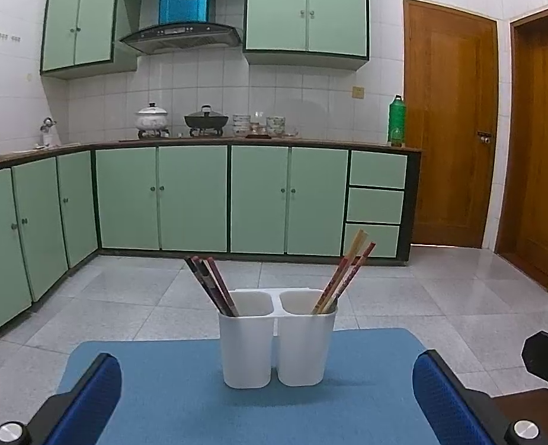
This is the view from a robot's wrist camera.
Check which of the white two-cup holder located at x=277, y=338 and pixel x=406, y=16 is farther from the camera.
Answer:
pixel x=406, y=16
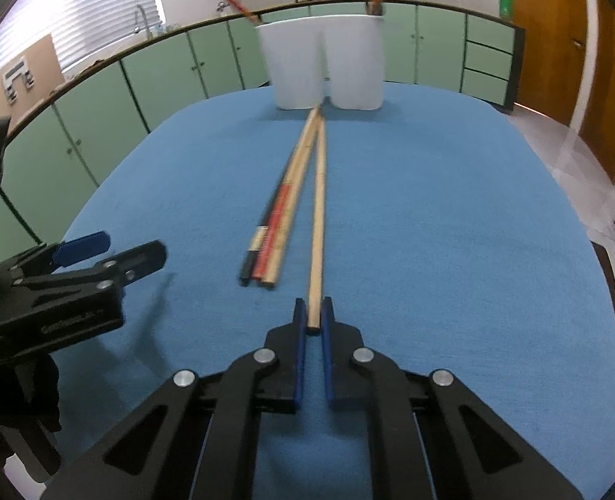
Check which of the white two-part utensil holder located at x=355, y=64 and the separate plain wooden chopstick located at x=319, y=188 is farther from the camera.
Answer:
the white two-part utensil holder
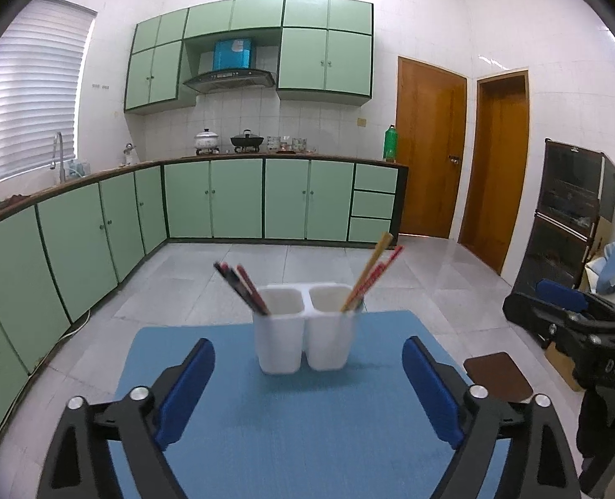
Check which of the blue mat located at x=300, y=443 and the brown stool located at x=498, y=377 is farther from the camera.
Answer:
the brown stool
